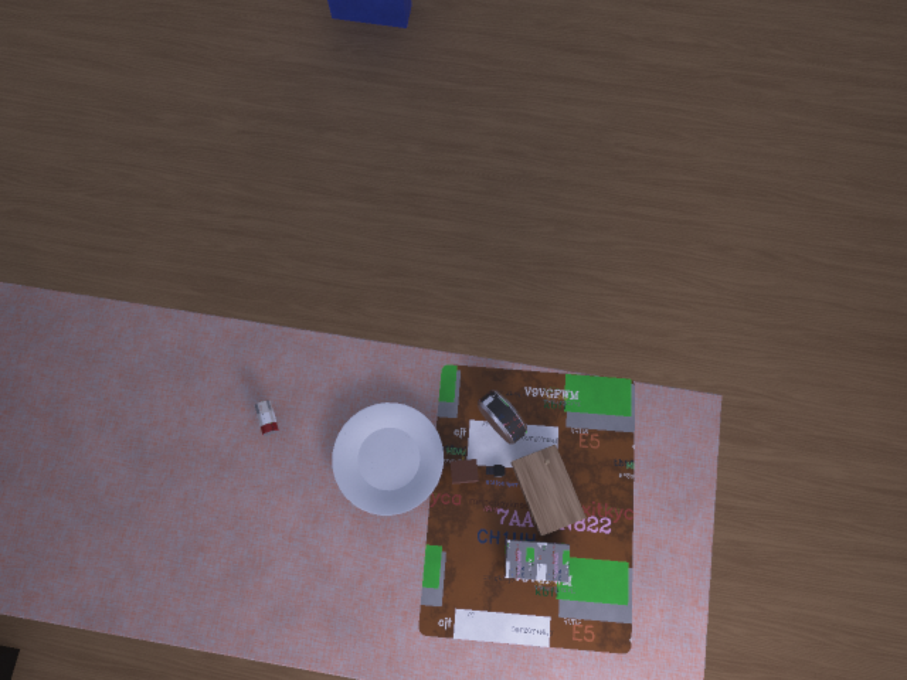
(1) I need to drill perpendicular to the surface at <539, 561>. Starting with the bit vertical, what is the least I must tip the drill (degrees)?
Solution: 0°.
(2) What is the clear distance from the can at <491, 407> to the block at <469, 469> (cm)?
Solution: 5cm.
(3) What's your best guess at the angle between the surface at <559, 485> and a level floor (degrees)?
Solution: 0°.
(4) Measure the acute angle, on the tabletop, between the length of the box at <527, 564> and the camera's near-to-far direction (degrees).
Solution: 84°.
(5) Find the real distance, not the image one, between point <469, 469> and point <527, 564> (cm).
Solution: 16cm.
